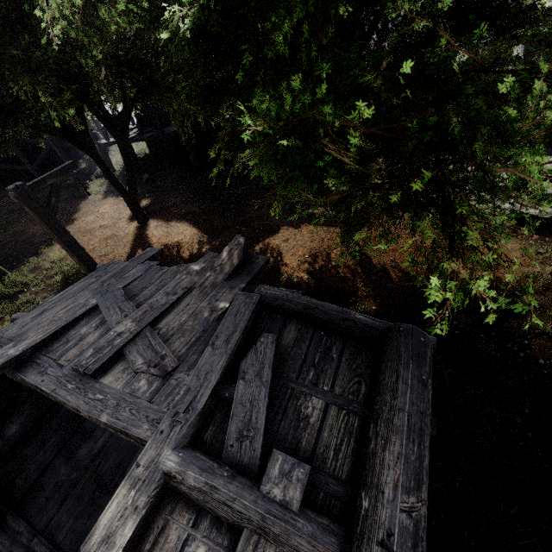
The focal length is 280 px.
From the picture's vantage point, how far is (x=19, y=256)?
1361 centimetres

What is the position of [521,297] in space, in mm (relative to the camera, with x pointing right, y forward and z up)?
(6498, 7309, -582)

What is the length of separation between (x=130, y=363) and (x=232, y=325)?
146 cm

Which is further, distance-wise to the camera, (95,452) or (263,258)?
(95,452)

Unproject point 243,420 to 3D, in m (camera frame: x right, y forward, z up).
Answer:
(-0.35, 2.96, -1.55)

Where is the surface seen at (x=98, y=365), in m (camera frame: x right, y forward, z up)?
(-2.37, 3.69, -1.19)

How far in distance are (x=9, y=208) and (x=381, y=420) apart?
25352 mm

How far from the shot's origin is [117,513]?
2.50 meters

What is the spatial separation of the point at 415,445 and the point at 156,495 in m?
2.42

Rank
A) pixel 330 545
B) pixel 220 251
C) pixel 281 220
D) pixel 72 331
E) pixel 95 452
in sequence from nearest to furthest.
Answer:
pixel 330 545, pixel 72 331, pixel 95 452, pixel 220 251, pixel 281 220

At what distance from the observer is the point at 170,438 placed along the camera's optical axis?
286 centimetres

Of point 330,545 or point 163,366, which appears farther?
point 163,366

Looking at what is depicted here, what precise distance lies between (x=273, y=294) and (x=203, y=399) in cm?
163

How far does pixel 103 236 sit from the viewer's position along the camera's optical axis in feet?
44.7

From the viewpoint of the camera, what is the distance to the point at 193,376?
3.32 m

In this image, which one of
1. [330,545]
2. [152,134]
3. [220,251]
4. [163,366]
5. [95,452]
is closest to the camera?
[330,545]

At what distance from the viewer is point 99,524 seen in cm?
247

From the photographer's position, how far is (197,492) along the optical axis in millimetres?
2537

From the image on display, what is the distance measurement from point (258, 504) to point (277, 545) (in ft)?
1.03

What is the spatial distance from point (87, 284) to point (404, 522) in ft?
21.4

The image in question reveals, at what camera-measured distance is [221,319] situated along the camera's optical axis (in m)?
4.09

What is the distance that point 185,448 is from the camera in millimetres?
2816

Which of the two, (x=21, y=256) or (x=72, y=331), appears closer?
(x=72, y=331)
